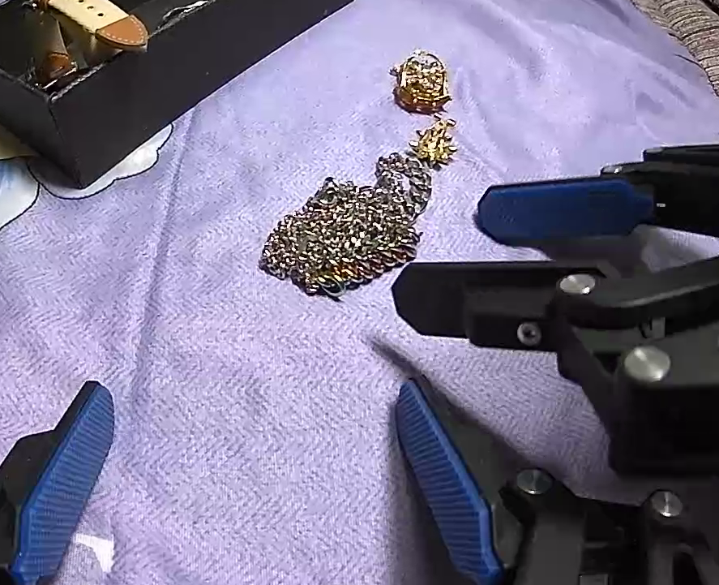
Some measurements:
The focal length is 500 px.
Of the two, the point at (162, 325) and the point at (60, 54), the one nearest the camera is the point at (162, 325).
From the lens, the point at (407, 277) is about 11.9 cm away.
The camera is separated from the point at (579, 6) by 30.1 cm.
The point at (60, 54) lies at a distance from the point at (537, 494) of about 22.9 cm.
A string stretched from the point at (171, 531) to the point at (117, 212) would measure 10.5 cm.
